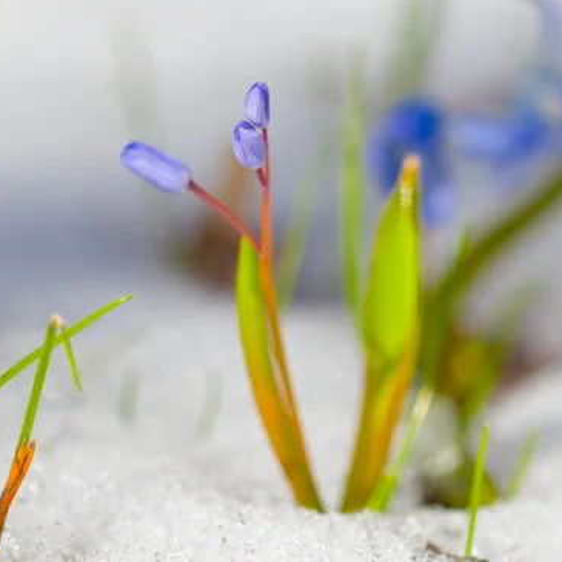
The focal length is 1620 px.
1. Is the thin green grass blade @ (353, 190) or the curved stem @ (279, 336) the nearer one?
The curved stem is closer to the camera.
2. Which of the green stalk @ (490, 254) and the yellow-green shoot @ (387, 334) is at the front, depth-wise?
The yellow-green shoot, I think.
3. I'd like the distance from the camera to the spot at pixel (88, 251).
30.5 cm or so.
4. How far does the camera sit from the blurred blue flower @ (419, 140)?
Close to 25.5 cm.
